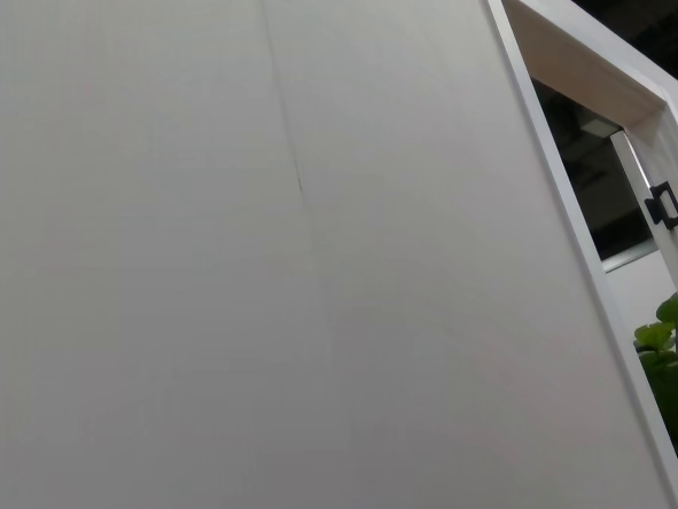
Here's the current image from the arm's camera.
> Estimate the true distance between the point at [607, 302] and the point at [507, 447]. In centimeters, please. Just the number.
39.6
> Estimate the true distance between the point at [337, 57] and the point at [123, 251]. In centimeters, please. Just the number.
41.1
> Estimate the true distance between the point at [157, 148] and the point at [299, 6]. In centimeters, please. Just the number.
32.4
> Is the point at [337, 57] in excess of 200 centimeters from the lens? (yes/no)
No.
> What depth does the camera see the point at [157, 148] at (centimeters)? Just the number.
57.5
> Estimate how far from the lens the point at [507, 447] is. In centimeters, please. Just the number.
72.6
